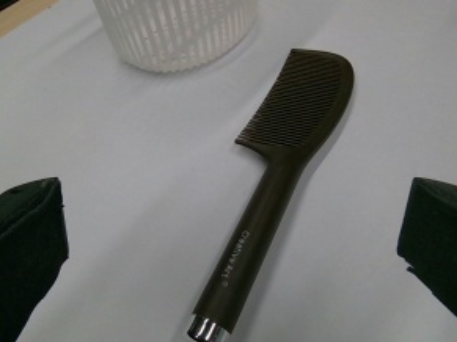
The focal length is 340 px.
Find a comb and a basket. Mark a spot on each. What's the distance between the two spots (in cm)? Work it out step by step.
Comb: pixel (269, 195), depth: about 16.9 cm
Basket: pixel (175, 27), depth: about 22.3 cm
Difference in the image plane: about 12.1 cm
Depth difference = 22.3 - 16.9 = 5.4 cm
Distance = sqrt(difference in the image plane^2 + depth difference^2) = sqrt(12.1^2 + 5.4^2) = 13.3 cm
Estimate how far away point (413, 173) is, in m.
0.183
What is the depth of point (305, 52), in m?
0.247
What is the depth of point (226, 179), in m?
0.195
